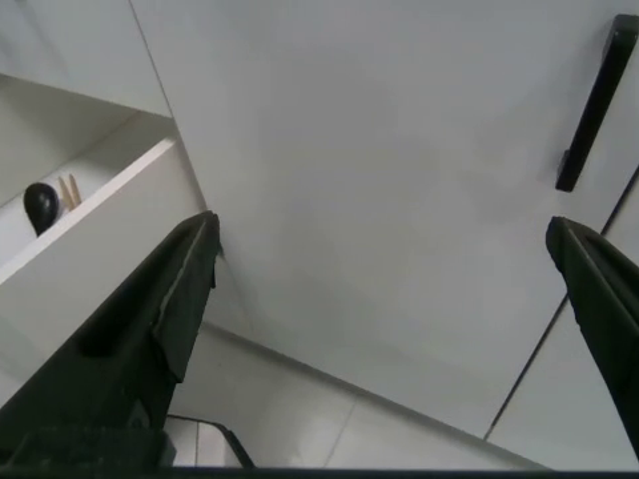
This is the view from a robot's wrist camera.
Which is closer to where the photo was taken from, the drawer @ (76, 253) or the spot at (316, 274)? The drawer @ (76, 253)
Out of the spot at (48, 76) and the spot at (280, 370), which is closer in? The spot at (48, 76)
Is the spot at (229, 169) or is the spot at (558, 120) the farther one from the camera? The spot at (229, 169)
